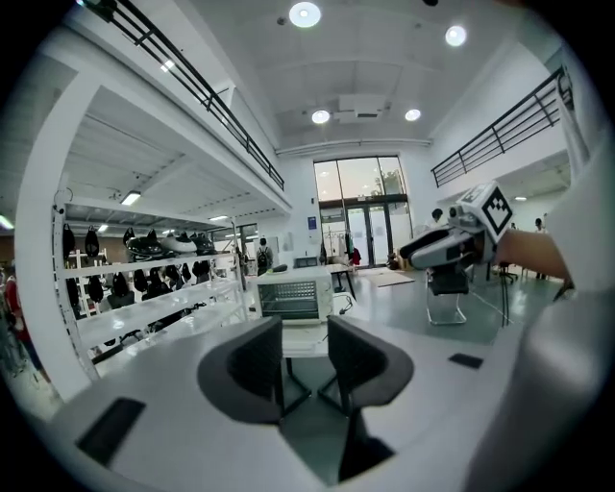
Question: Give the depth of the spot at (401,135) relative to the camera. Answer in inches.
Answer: about 165.4 inches

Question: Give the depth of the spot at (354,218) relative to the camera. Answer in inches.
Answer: about 204.2 inches

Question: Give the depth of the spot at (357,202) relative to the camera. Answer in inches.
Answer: about 202.2 inches

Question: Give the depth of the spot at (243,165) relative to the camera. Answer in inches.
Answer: about 84.2 inches

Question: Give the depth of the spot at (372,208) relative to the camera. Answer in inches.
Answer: about 201.1 inches

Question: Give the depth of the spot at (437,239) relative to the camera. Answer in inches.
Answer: about 7.8 inches

